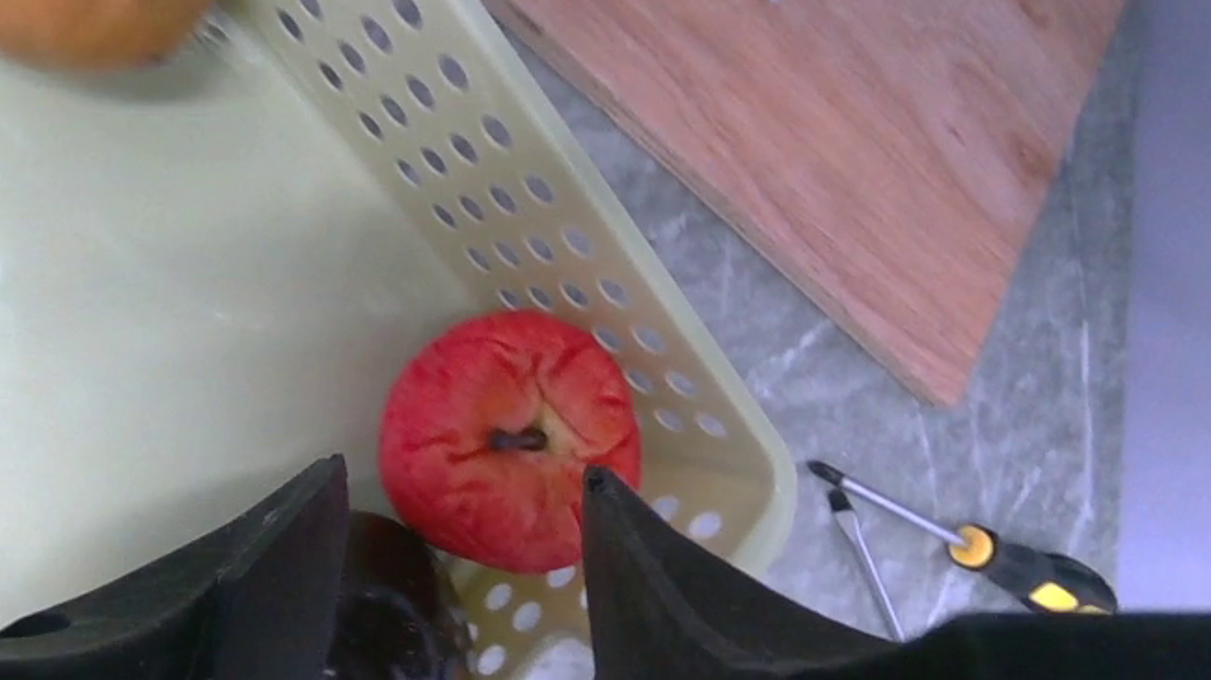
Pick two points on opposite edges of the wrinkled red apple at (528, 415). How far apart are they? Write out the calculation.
Physical size ≈ 6.3 cm
Edge pixels: (430, 543), (591, 335)
Size in the image = √((591 - 430)² + (543 - 335)²) = 263 px
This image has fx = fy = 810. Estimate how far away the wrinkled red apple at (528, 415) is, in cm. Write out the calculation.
Distance from the camera = focal length × physical size / size in the image = 810 × 6.3 / 263 = 19.4 cm
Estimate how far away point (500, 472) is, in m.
0.18
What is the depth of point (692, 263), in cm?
28.4
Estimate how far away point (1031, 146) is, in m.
0.34
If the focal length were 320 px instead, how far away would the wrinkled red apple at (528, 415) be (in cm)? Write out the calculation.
Distance from the camera = focal length × physical size / size in the image = 320 × 6.3 / 263 = 7.7 cm
